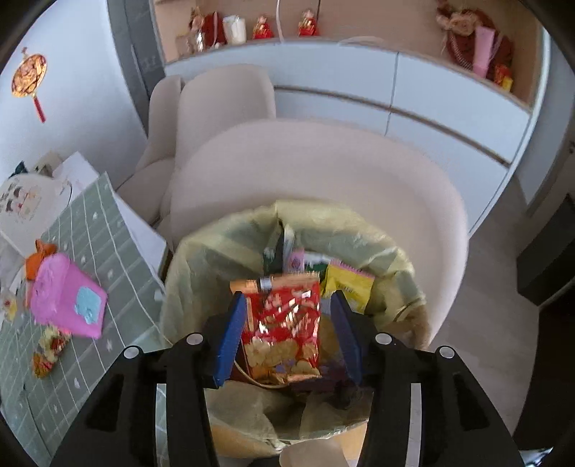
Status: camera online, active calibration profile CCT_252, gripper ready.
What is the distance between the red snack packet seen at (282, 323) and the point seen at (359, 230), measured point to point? approx. 11.0cm
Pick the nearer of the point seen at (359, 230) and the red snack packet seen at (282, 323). the red snack packet
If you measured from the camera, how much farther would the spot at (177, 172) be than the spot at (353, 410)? approx. 69.7cm
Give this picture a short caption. Gripper reaching over a lined waste bin
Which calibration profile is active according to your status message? CCT_252
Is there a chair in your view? Yes, there is a chair in view.
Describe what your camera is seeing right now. Two black gripper fingers are positioned over a lined bin containing wrappers and other litter, with a table on the left and pale chairs behind.
